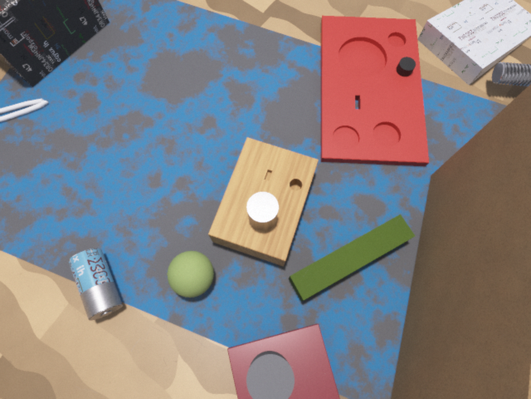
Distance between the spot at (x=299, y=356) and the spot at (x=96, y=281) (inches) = 6.5 inches
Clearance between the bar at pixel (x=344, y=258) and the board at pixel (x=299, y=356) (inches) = 0.8 inches
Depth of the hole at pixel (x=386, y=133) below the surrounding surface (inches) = 0.2 inches
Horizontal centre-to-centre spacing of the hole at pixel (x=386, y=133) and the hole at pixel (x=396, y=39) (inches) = 4.3 inches
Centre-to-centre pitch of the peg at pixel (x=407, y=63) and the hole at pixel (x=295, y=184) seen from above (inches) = 6.6 inches
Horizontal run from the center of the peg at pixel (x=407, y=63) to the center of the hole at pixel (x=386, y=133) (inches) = 2.9 inches
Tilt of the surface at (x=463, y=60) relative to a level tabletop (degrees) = 90 degrees
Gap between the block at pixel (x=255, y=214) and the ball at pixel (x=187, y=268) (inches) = 0.6 inches
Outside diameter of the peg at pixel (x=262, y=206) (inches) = 0.9 inches
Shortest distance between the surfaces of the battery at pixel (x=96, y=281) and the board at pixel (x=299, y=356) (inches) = 3.5 inches
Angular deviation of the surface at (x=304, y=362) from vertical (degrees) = 90 degrees
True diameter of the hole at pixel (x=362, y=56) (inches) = 1.9 inches
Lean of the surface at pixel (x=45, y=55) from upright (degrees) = 0 degrees
